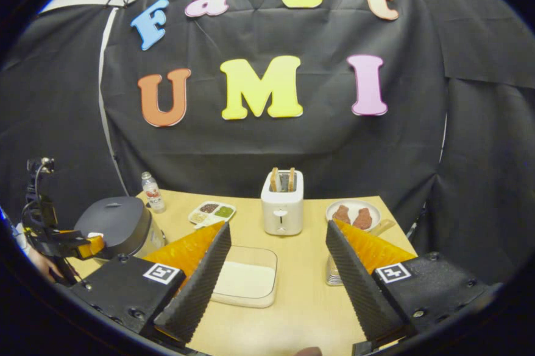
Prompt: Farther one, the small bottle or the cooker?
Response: The small bottle

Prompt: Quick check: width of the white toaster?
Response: About 118 millimetres

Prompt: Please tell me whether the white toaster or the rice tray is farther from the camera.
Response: The white toaster

